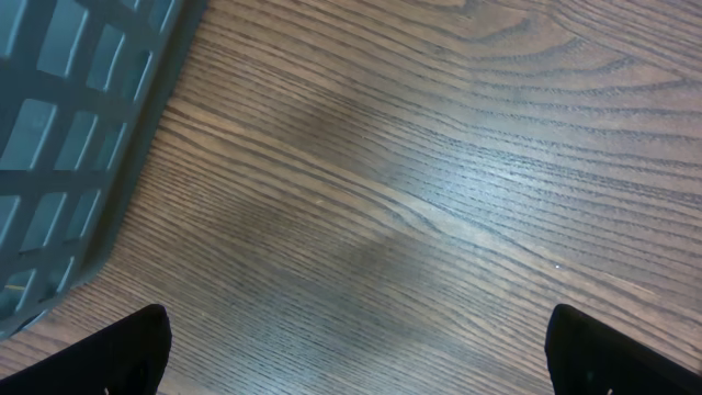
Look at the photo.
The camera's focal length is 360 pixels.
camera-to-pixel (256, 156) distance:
0.218 meters
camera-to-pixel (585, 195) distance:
0.207 meters
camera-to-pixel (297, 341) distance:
0.220 meters
